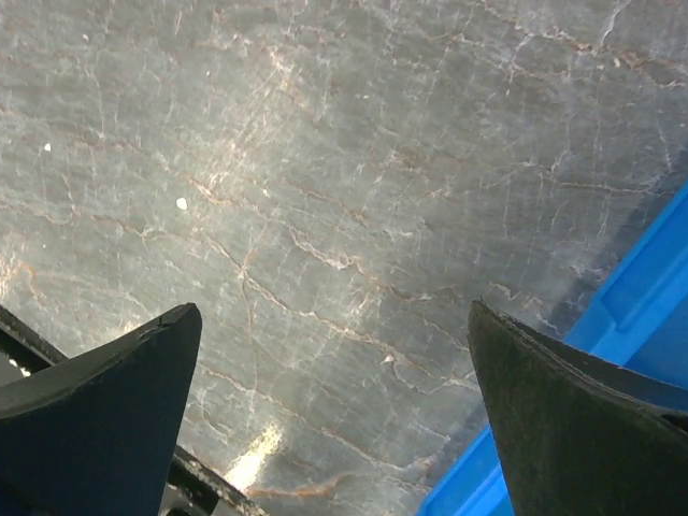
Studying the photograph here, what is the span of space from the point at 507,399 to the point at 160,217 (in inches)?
9.48

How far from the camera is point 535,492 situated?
0.101 metres

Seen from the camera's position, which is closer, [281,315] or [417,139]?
[417,139]

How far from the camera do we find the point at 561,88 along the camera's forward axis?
9.16 inches

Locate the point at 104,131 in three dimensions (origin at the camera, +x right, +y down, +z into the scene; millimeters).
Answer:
(-148, -78, 284)

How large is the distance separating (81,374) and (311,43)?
0.704ft

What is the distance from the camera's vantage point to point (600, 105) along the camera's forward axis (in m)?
0.231

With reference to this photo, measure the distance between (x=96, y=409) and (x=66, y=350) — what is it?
0.289 meters

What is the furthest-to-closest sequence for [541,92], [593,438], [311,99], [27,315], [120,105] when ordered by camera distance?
[27,315] > [120,105] > [311,99] > [541,92] > [593,438]

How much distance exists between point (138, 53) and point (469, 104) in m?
0.192

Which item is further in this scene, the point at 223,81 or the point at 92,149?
the point at 92,149

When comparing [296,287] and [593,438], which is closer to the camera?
[593,438]

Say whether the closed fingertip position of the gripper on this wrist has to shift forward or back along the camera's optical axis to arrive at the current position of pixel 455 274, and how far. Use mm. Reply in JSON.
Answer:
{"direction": "forward", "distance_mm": 114}

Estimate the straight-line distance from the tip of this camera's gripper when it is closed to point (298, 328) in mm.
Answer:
145

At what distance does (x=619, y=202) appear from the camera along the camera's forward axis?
0.240m

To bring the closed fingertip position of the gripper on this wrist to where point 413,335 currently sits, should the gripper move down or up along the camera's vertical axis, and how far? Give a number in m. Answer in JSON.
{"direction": "down", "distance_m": 0.029}

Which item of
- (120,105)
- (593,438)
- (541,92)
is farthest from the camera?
(120,105)

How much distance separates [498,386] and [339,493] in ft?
0.755

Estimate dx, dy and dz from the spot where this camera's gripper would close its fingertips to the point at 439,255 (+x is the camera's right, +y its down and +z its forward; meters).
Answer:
(0.057, -0.019, 0.114)

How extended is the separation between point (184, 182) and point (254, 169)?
46mm

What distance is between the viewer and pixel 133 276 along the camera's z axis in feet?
0.996

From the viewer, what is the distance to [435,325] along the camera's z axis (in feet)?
0.895

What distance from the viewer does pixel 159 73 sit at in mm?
269

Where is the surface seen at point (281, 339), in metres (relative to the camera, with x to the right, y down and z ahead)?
(-0.040, 0.051, 0.293)

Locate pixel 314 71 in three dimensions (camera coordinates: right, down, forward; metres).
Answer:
(-0.016, -0.102, 0.253)

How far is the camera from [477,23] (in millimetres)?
233

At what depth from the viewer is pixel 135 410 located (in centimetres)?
10.2
